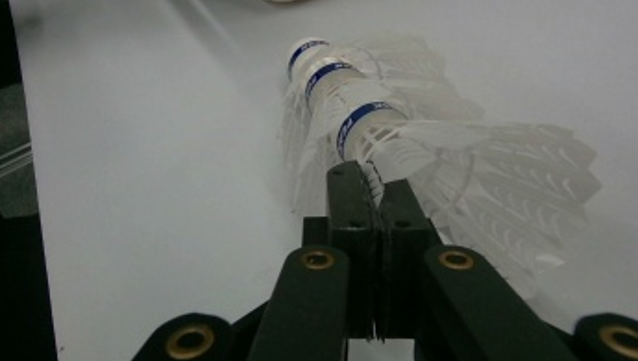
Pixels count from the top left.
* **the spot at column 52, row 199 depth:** 7 in
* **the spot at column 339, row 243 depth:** 3 in
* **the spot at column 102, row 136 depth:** 8 in
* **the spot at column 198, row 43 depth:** 9 in
